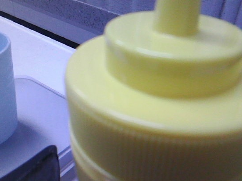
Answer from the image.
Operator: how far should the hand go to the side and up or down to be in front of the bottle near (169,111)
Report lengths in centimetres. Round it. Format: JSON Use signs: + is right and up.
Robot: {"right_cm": 1, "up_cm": 5}
